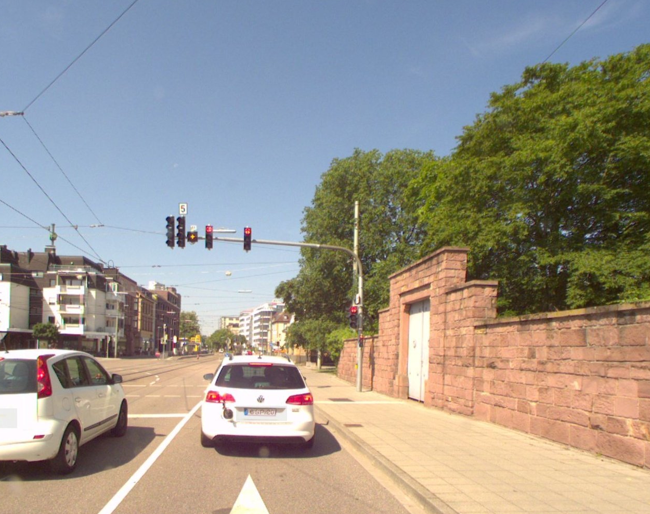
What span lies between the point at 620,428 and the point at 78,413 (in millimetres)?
6904

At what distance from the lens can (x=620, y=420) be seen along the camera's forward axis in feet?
22.2

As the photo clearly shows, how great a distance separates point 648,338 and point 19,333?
76.1 metres

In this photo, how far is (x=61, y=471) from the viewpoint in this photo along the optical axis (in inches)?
210

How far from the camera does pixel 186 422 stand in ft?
31.8

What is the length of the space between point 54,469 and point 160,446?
192 centimetres

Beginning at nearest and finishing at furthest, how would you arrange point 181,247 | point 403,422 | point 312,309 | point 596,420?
1. point 596,420
2. point 403,422
3. point 181,247
4. point 312,309

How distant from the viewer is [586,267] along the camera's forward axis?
15.7 meters

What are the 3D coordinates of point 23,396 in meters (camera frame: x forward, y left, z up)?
(5.19, 3.50, -1.54)

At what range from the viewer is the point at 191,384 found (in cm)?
2073

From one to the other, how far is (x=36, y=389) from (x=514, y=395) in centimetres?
778

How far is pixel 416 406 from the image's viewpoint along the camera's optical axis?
43.6ft

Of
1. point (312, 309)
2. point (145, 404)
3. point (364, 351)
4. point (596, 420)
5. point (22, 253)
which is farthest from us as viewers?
point (22, 253)

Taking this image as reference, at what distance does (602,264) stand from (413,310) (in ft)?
18.2

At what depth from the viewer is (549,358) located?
27.5ft

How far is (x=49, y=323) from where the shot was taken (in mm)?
64964

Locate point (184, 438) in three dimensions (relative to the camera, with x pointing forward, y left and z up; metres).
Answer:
(7.84, 2.38, -2.98)

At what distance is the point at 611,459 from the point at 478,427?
2760 millimetres

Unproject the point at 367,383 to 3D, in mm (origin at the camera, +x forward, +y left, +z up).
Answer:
(20000, -1598, -4983)

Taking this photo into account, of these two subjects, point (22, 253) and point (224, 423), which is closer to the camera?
point (224, 423)

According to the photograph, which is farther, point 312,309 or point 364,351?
point 312,309

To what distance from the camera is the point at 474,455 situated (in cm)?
670

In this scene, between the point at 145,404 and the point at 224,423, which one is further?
the point at 145,404
